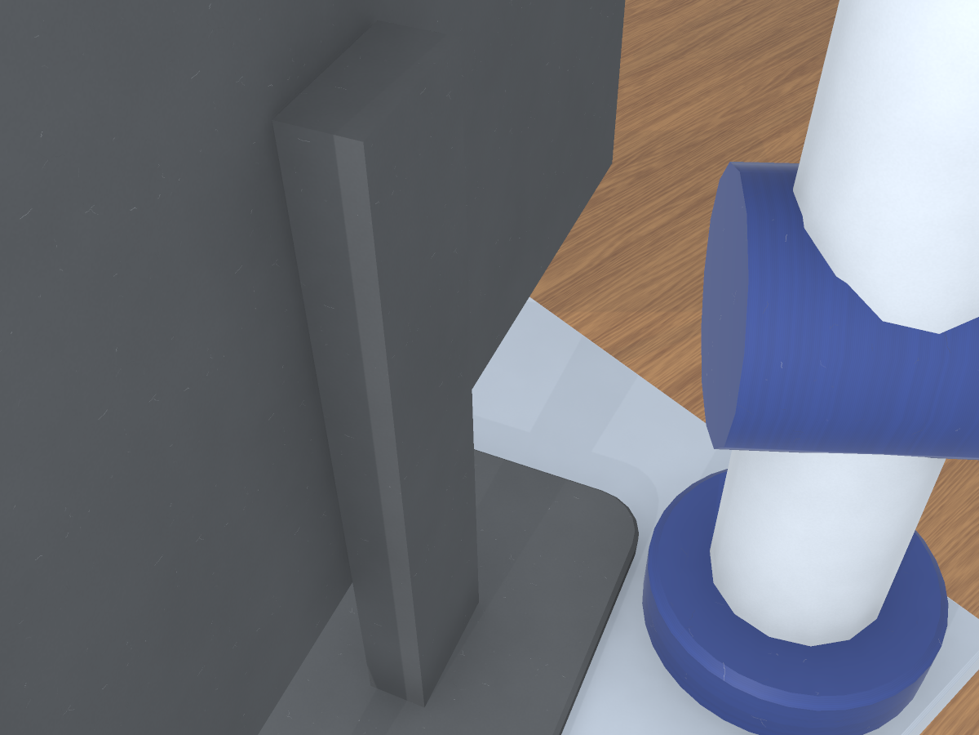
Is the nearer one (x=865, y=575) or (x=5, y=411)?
(x=5, y=411)

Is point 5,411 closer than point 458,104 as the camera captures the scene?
Yes

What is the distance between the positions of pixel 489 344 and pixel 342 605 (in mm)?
133

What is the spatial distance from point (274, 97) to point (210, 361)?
0.218ft

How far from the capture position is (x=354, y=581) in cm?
39.9

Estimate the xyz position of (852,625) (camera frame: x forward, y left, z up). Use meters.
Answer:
(0.429, -0.143, -0.102)

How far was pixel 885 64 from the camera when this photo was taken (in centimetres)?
26.6

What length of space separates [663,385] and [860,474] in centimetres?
149.5

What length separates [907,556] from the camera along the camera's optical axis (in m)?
0.465

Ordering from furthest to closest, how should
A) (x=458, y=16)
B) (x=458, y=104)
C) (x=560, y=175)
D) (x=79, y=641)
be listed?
(x=560, y=175) → (x=458, y=16) → (x=458, y=104) → (x=79, y=641)

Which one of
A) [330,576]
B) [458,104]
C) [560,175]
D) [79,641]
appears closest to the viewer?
[79,641]

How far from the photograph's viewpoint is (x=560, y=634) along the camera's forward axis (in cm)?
46.9

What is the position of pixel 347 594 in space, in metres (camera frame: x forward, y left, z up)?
(0.485, 0.063, -0.101)

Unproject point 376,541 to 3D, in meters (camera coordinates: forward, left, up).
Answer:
(0.373, 0.039, -0.060)

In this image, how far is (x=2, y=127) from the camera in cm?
18.7

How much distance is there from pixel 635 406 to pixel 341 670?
214mm

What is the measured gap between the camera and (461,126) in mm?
309

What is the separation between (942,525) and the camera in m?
1.631

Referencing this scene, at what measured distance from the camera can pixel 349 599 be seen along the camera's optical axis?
18.99 inches

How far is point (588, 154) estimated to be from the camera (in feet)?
1.793

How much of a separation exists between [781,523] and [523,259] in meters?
0.170

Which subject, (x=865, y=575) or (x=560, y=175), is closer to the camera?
(x=865, y=575)

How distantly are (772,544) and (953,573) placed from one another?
1.316m
